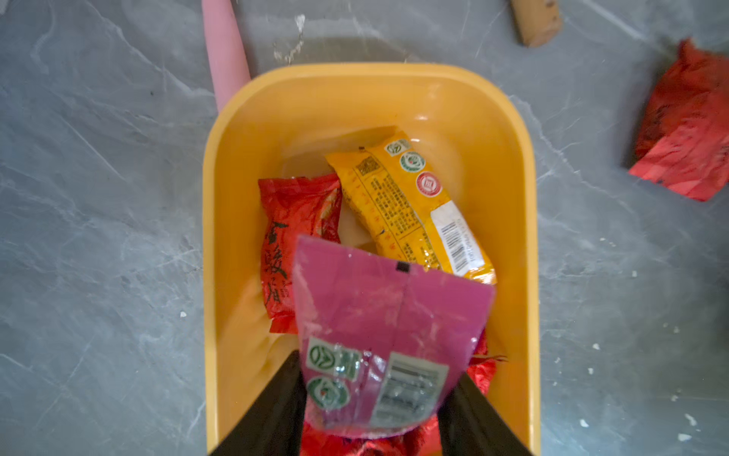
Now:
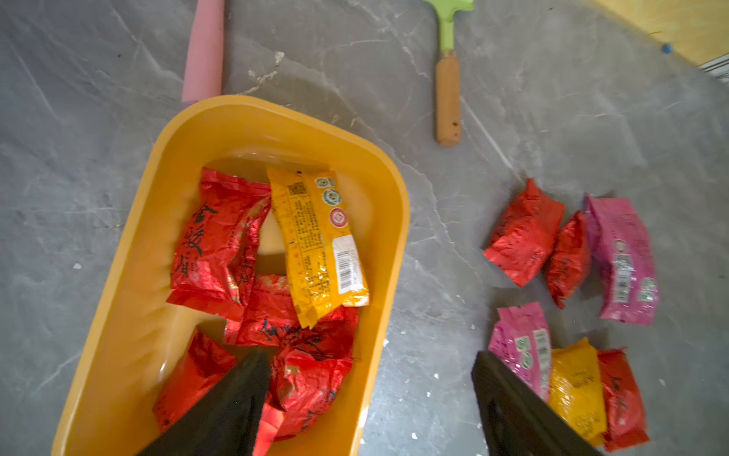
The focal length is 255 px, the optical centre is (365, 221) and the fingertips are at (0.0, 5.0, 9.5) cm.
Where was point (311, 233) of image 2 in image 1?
[402, 214]
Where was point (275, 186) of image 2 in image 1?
[342, 171]
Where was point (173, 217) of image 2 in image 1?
[247, 243]
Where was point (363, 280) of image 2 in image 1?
[483, 254]
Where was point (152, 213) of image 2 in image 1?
[225, 242]
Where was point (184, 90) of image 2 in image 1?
[217, 101]
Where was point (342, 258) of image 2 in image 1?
[449, 234]
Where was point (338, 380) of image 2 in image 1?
[484, 387]
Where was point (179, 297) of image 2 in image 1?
[281, 325]
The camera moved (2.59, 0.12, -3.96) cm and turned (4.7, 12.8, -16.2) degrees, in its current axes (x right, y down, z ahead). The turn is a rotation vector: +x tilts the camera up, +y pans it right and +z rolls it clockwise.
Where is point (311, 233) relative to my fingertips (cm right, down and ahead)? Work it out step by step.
Same point in image 1: (402, 214)
Lens distortion: small
Corrected for the turn = (402, 214) rotated by (-4.7, -12.8, 16.2) degrees = (343, 237)
Shift in x = 343 - 311 = 32 px
Pixels from centre = 343 - 365 = -22 px
Depth = (focal length * move right - pixels from centre * move ahead) / shift = (255 * 2.59 - (-22) * (-3.96)) / 32 = (660.45 - 87.12) / 32 = 573.33 / 32 = 17.9 cm
Right of the camera = (x - centre x) * depth / focal length = (311 - 365) * 17.9 / 255 = -3.8 cm
Down from the camera = (y - centre y) * depth / focal length = (233 - 221) * 17.9 / 255 = 0.8 cm
From the fingertips = (right, down, depth) - fingertips = (-3.8, 0.8, 17.9) - (0.0, 5.0, 9.5) = (-3.8, -4.2, 8.4) cm
Is that point where the fingertips would close? no
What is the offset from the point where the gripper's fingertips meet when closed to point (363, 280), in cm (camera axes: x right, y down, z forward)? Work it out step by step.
Same point in image 1: (483, 254)
Lens distortion: small
Corrected for the turn = (483, 254) rotated by (-4.7, -12.8, 16.2) degrees = (406, 295)
Shift in x = 406 - 363 = 43 px
Pixels from centre = 406 - 365 = 41 px
Depth = (focal length * move right - pixels from centre * move ahead) / shift = (255 * 2.59 - 41 * (-3.96)) / 43 = (660.45 - (-162.36)) / 43 = 822.81 / 43 = 19.1 cm
Right of the camera: about -0.1 cm
Down from the camera: about 4.2 cm
From the fingertips = (right, down, depth) - fingertips = (-0.1, 4.2, 19.1) - (0.0, 5.0, 9.5) = (-0.1, -0.8, 9.6) cm
Is that point where the fingertips would close? no
